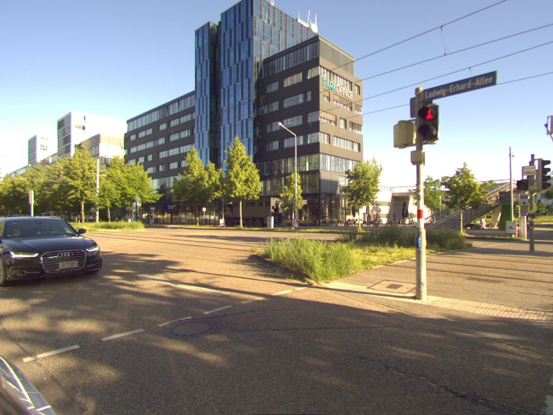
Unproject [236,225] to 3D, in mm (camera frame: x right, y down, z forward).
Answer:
(-5461, 2460, 48384)

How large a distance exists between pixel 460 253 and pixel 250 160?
3290cm

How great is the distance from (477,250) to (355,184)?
17449 mm

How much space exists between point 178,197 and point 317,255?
145 feet

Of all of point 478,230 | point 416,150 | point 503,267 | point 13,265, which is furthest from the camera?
point 478,230

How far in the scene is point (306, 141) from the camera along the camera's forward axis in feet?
175

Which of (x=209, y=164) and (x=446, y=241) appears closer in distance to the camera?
(x=446, y=241)

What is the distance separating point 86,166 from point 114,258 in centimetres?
4275

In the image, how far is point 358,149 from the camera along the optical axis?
60335 millimetres

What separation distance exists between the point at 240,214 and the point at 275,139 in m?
18.9

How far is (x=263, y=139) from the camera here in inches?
2368

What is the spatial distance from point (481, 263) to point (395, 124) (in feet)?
19.7

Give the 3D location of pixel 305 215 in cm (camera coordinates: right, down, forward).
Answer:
(447, 129, 5361)

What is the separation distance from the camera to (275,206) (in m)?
43.5

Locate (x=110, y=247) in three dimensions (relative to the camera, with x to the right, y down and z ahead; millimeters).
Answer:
(-8031, 1858, 17047)

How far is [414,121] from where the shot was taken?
566 cm

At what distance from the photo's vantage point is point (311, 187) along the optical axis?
58.3 m

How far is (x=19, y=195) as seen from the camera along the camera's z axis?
75113mm

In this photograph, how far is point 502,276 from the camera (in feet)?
24.0

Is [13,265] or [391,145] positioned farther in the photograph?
[13,265]

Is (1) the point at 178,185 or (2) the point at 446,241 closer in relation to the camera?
(2) the point at 446,241

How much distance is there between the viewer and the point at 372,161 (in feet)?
251

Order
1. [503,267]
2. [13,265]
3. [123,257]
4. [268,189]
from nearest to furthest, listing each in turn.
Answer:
[13,265], [503,267], [123,257], [268,189]
